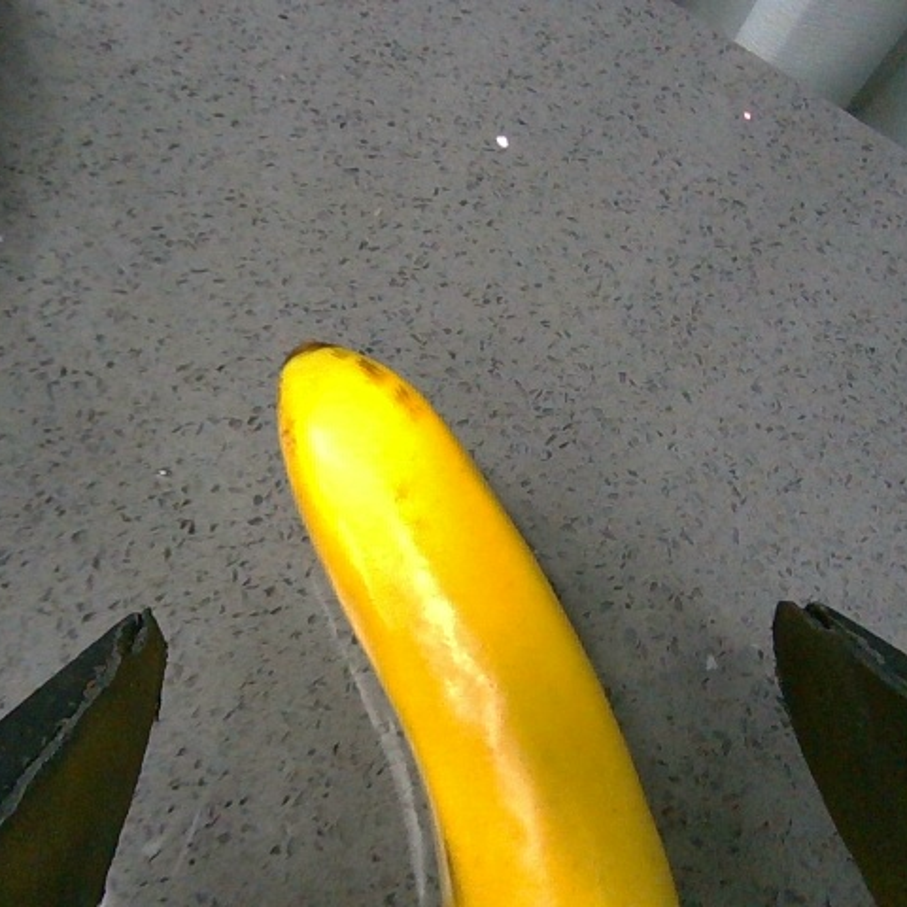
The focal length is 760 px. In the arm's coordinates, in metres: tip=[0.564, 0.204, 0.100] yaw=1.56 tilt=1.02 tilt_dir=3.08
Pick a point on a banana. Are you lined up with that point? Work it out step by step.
Banana: pixel (469, 645)
Spot straight below the gripper: (416, 676)
Offset right in the picture ≈ 0.008 m
Offset up in the picture ≈ 0.004 m
Picture right, in the arm's axes = (cos(yaw), sin(yaw)) = (cos(1.56), sin(1.56)) = (0.011, 1.000)
Picture up, in the arm's axes = (-sin(yaw), cos(yaw)) = (-1.000, 0.011)
Move = offset right · picture right + offset up · picture up = 0.008 · (0.011, 1.000) + 0.004 · (-1.000, 0.011) = (-0.004, 0.008) m
Goal = tip + move = (0.564, 0.204) + (-0.004, 0.008) = (0.560, 0.212) m
Distance to move = √((-0.004)² + 0.008²) = 0.009 m
Lined up (within 0.02 m)? 0.009 < 0.02, so yes
